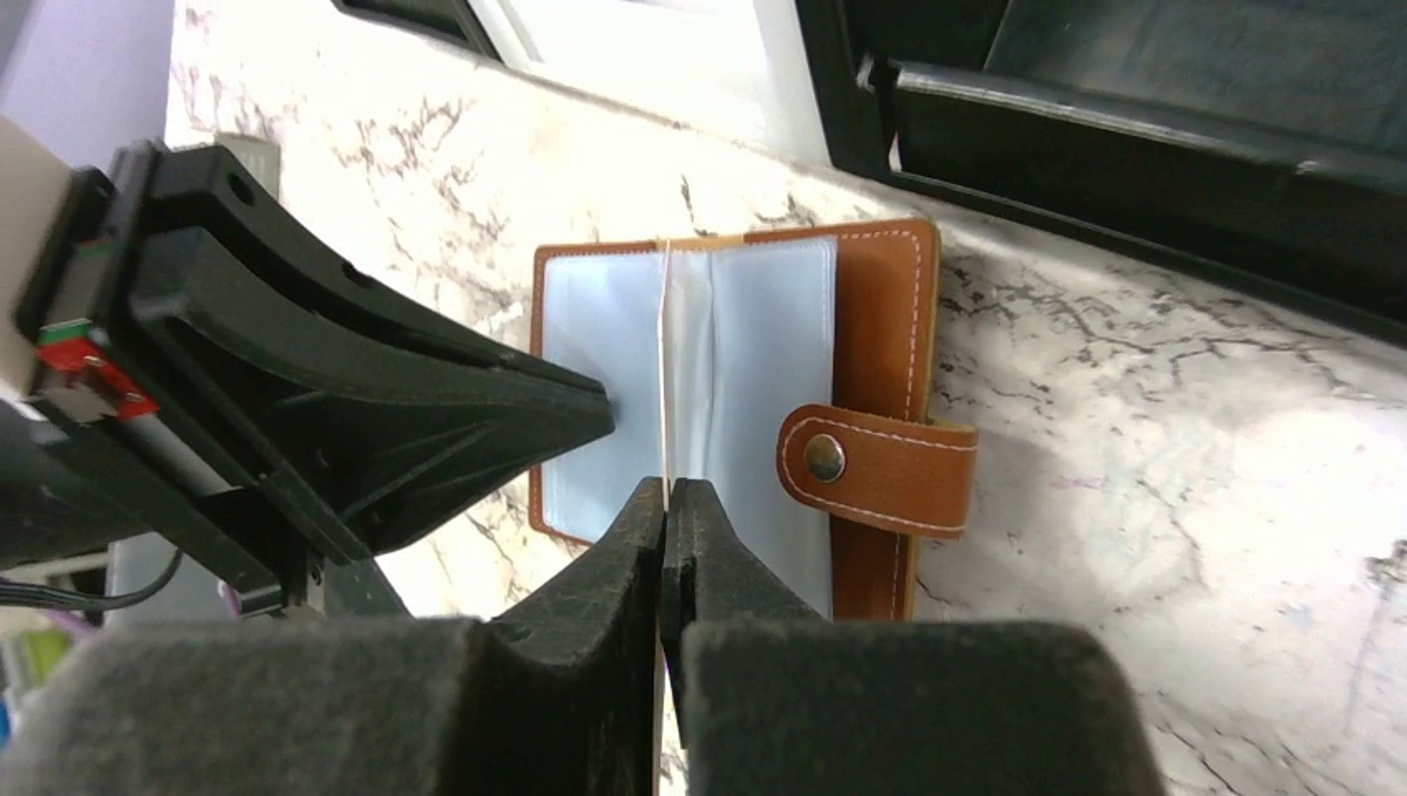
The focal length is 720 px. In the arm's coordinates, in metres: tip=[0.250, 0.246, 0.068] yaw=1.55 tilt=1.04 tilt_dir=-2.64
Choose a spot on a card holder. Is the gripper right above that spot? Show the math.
Card holder: at (896, 493)
Spot straight below the gripper: (757, 476)
Gap right in the image ≈ 0.043 m
Gap up in the image ≈ 0.002 m
Image right, in the arm's axes = (cos(yaw), sin(yaw)) = (cos(1.55), sin(1.55)) = (0.021, 1.000)
Image up, in the arm's axes = (-sin(yaw), cos(yaw)) = (-1.000, 0.021)
Move = gap right × image right + gap up × image up = 0.043 × (0.021, 1.000) + 0.002 × (-1.000, 0.021) = (-0.001, 0.043) m
Goal = tip + move = (0.250, 0.246) + (-0.001, 0.043) = (0.249, 0.289) m
Distance to move = √((-0.001)² + 0.043²) = 0.043 m
Lined up (within 0.02 m)? 0.043 ≥ 0.02, so no
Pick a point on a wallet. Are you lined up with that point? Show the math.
Wallet: at (769, 324)
Spot straight below the gripper: (757, 476)
Gap right in the image ≈ 0.007 m
Gap up in the image ≈ 0.036 m
Image right, in the arm's axes = (cos(yaw), sin(yaw)) = (cos(1.55), sin(1.55)) = (0.021, 1.000)
Image up, in the arm's axes = (-sin(yaw), cos(yaw)) = (-1.000, 0.021)
Move = gap right × image right + gap up × image up = 0.007 × (0.021, 1.000) + 0.036 × (-1.000, 0.021) = (-0.036, 0.008) m
Goal = tip + move = (0.250, 0.246) + (-0.036, 0.008) = (0.214, 0.254) m
Distance to move = √((-0.036)² + 0.008²) = 0.037 m
Lined up (within 0.02 m)? 0.037 ≥ 0.02, so no
